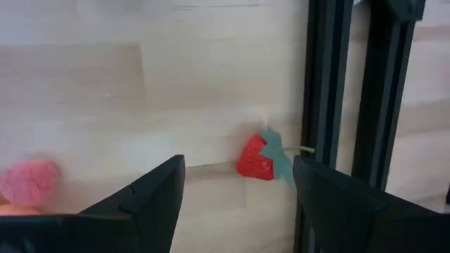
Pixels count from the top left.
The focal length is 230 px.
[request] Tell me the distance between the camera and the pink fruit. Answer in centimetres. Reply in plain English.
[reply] The camera is 13.0cm from the pink fruit.
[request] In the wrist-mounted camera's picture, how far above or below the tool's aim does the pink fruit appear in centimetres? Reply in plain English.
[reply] 2.1cm down in the tool frame.
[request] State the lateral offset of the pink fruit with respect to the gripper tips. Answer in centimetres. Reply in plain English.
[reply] For the pink fruit: 12.5cm left.
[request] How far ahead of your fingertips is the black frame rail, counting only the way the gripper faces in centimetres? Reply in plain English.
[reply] Around 6.5cm to go.
